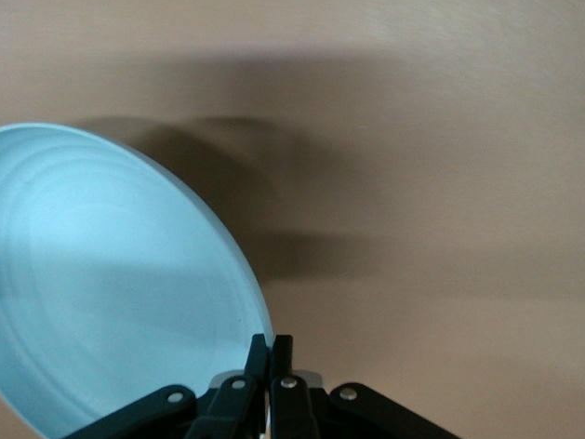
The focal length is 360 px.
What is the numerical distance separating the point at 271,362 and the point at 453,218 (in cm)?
13.2

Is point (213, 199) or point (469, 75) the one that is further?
point (213, 199)

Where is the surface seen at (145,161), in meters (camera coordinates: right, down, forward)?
(-0.058, -0.023, 0.143)

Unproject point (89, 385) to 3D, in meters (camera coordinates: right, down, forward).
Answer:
(-0.120, 0.099, 0.213)

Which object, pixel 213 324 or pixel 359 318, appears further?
pixel 359 318

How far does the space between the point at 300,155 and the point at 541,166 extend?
0.127 metres

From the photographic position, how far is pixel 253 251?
0.228m

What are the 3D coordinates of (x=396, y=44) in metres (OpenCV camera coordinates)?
(0.050, -0.085, 0.172)

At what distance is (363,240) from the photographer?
0.214m

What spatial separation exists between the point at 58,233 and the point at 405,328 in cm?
21.3

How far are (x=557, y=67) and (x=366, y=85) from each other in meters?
0.088

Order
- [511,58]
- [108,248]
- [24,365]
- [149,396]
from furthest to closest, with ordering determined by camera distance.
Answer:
[24,365] → [108,248] → [511,58] → [149,396]

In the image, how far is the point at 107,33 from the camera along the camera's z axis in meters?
0.188

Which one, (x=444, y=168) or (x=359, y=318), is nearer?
(x=444, y=168)

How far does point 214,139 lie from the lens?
0.204m

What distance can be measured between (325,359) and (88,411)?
150 mm

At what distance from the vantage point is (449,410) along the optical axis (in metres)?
0.257

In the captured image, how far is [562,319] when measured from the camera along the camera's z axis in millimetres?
217

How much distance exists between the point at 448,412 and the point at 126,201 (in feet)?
0.852

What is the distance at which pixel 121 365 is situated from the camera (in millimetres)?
210

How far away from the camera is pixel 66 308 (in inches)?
8.15

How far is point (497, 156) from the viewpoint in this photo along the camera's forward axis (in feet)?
0.610

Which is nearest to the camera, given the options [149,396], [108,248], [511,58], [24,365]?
[149,396]
